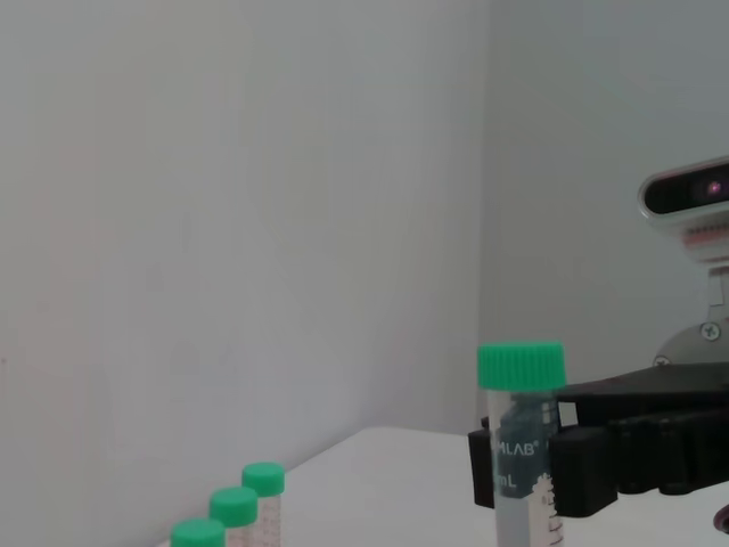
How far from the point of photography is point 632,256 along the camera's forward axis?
99.7 cm

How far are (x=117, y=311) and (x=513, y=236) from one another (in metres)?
0.714

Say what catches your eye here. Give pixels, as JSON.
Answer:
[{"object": "tube", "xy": [523, 456]}]

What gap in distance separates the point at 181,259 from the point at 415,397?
18.93 inches

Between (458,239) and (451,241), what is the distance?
2.5 cm

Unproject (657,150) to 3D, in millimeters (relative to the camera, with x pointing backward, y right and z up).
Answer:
(-982, 421, 176)

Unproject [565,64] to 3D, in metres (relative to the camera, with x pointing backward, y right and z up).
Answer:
(-1.039, 0.310, 0.316)

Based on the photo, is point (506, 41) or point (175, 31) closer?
point (175, 31)

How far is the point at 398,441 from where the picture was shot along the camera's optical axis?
2.685 ft

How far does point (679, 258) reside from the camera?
3.171ft

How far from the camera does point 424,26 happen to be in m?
0.932

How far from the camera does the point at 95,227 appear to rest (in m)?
0.500

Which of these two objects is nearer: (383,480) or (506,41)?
(383,480)

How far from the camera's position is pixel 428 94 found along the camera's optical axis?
95.4 centimetres

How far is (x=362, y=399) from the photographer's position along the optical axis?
32.93 inches

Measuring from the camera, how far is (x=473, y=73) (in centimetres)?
108.2

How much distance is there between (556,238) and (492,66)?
0.291 m

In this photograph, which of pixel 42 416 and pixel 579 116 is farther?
pixel 579 116
